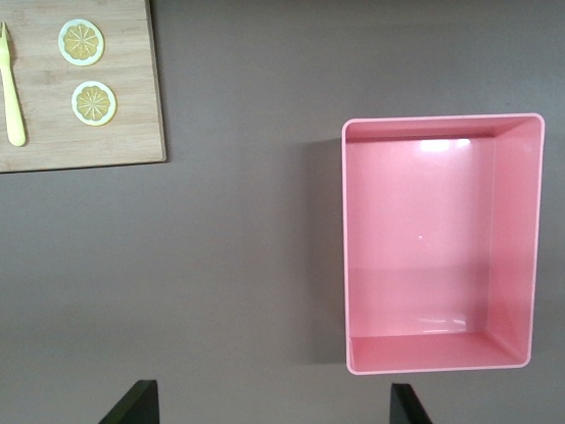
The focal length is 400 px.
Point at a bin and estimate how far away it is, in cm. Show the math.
Location: (439, 352)
Opposite edges: (344, 246), (537, 241)
Apparent span = sqrt((537 - 344)^2 + (246 - 241)^2) = 193 px
Actual span: about 25.4 cm
Depth = focal length * actual span / apparent span = 400 * 25.4 / 193 = 52.6 cm
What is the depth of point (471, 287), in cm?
60.0
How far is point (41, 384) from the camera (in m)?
0.617
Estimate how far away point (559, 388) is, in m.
0.627
